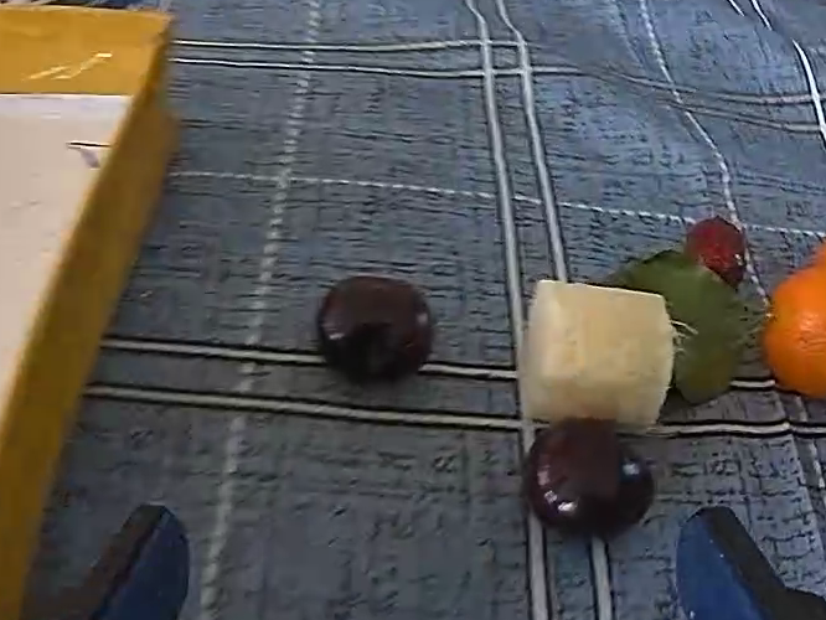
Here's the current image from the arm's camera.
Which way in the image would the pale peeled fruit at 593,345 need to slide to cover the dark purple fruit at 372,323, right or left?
Left.
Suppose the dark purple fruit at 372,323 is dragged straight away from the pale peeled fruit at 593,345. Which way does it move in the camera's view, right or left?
Left.
